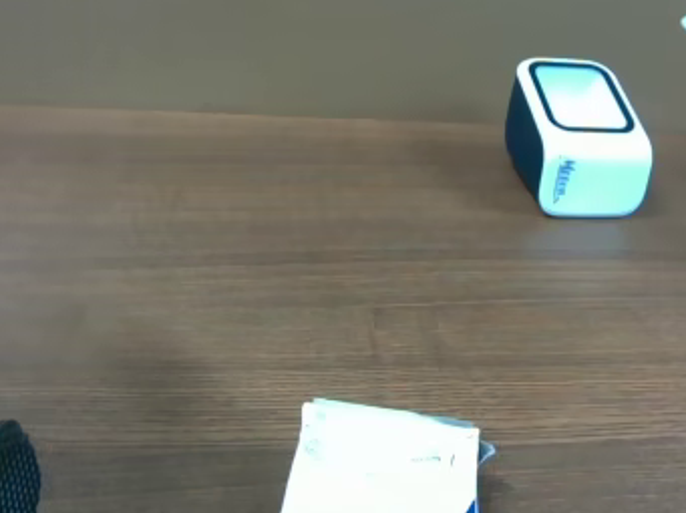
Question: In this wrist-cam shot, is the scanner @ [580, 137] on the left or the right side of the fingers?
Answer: right

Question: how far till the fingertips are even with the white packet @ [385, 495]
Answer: 0.111 m

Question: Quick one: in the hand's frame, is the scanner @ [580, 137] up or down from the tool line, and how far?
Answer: 0.083 m down

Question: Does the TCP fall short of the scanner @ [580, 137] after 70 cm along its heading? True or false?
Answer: false

